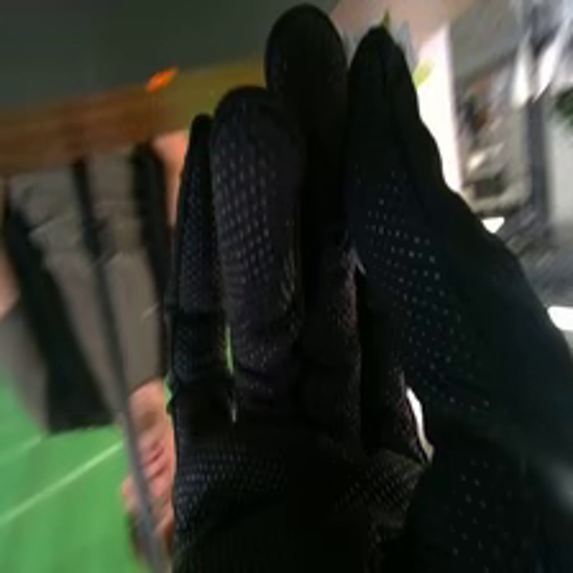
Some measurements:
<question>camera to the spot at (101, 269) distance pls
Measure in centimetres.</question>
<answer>I'd say 37.7 cm.</answer>
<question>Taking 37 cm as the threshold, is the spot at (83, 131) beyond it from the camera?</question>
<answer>No</answer>
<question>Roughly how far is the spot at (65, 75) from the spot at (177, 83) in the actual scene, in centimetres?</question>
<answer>Best guess: 8.6 cm.</answer>
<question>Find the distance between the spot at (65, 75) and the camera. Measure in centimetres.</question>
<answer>22.1 cm, roughly.</answer>
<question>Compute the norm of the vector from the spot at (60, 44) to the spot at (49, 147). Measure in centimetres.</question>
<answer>13.1 cm</answer>
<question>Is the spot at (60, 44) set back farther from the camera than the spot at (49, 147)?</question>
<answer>No</answer>
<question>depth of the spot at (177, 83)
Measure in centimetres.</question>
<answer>Somewhere near 27.1 cm.</answer>
